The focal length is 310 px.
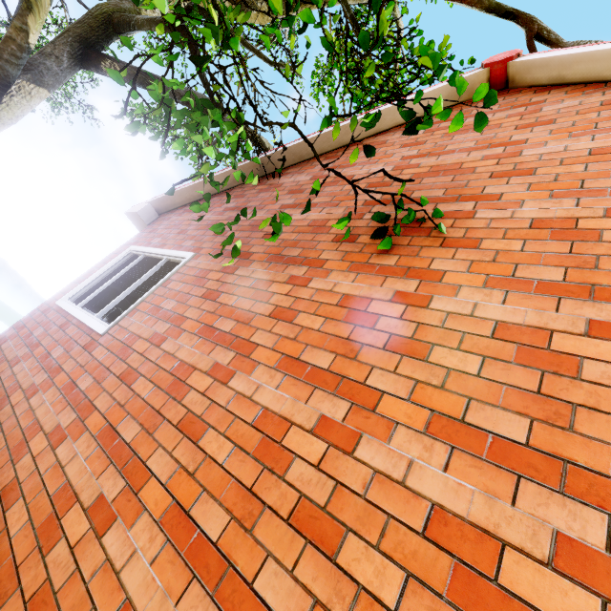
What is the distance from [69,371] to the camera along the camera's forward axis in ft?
9.76

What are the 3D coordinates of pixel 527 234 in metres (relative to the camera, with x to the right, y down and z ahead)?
(1.49, -0.48, 2.06)

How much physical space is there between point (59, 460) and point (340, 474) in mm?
2052

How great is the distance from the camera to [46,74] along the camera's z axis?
16.4 feet

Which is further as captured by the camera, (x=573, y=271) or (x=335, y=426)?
(x=573, y=271)

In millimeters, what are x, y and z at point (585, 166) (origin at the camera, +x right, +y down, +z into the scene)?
(2141, -1061, 2334)

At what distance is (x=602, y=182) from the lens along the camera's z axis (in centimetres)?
214

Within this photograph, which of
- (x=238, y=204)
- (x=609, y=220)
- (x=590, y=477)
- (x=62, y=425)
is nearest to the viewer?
(x=590, y=477)

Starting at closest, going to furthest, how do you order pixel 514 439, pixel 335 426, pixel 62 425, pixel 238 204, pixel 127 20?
pixel 514 439
pixel 335 426
pixel 62 425
pixel 238 204
pixel 127 20

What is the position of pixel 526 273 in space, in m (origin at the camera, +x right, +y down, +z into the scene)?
(1.33, -0.19, 1.83)

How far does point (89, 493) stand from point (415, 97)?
11.2 ft

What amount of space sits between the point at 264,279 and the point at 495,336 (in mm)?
1914

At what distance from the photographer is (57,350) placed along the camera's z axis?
11.1 feet

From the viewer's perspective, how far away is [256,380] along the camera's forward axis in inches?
79.1

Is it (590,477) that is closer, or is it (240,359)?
(590,477)

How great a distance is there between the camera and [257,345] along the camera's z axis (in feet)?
7.39

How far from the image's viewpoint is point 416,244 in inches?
94.8

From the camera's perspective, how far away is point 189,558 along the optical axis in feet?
4.56

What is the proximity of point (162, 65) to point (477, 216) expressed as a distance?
3562 mm

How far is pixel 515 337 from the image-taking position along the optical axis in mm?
1573

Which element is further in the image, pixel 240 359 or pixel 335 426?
pixel 240 359

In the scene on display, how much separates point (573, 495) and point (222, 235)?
12.9 feet

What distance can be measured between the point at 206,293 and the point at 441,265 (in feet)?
7.13
